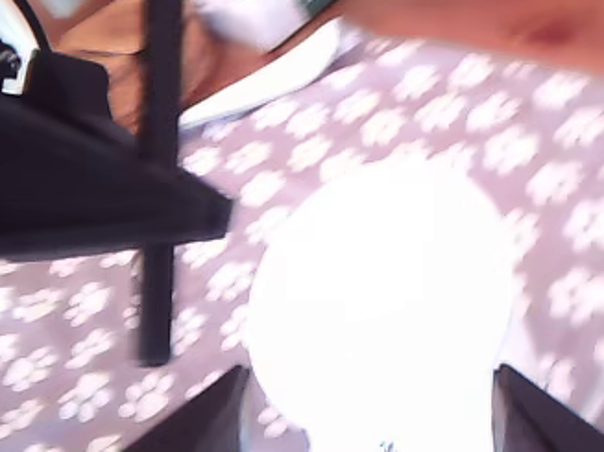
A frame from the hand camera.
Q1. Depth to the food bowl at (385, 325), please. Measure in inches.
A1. About 16.0 inches

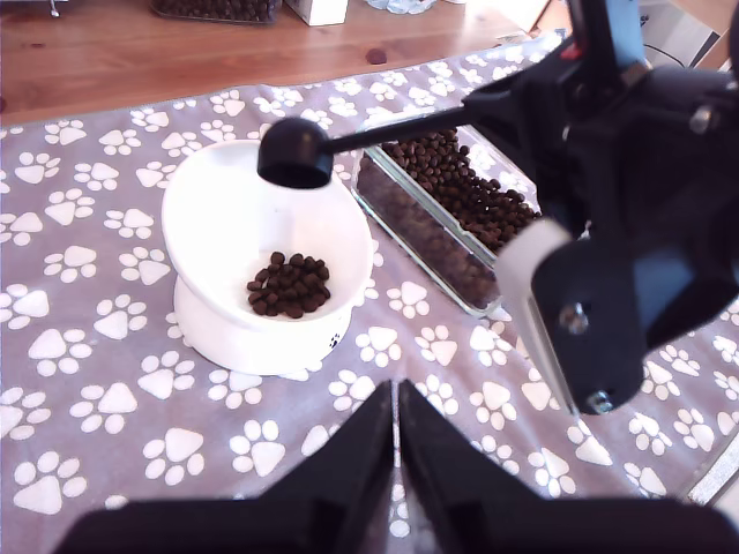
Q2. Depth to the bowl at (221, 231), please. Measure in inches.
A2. About 12.7 inches

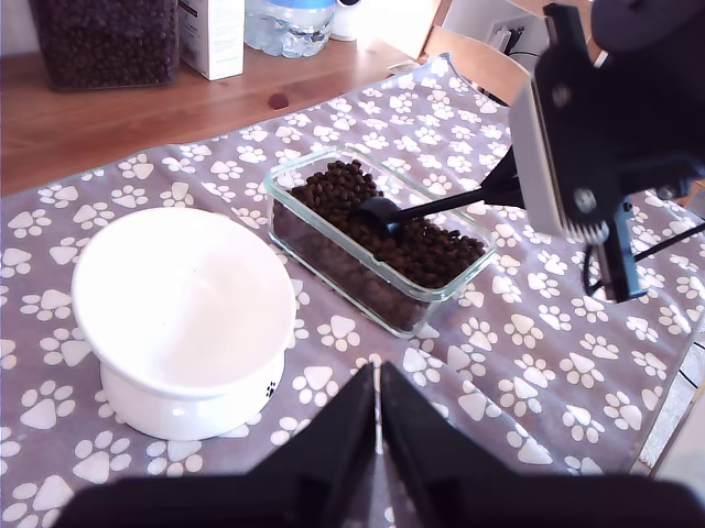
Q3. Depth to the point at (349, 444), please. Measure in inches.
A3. About 3.5 inches

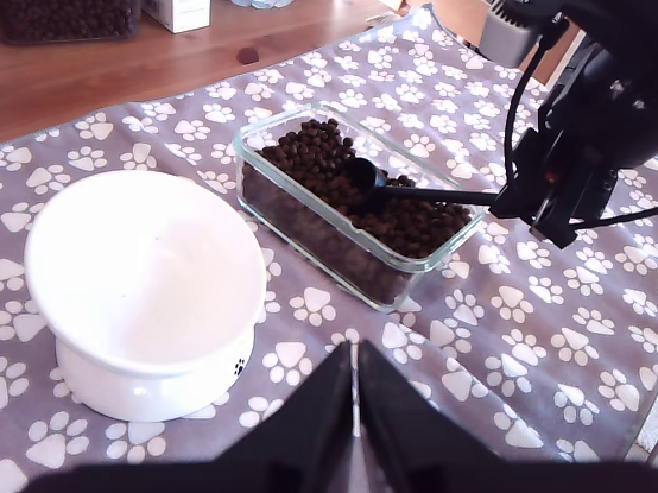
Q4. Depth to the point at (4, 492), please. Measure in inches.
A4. About 10.9 inches

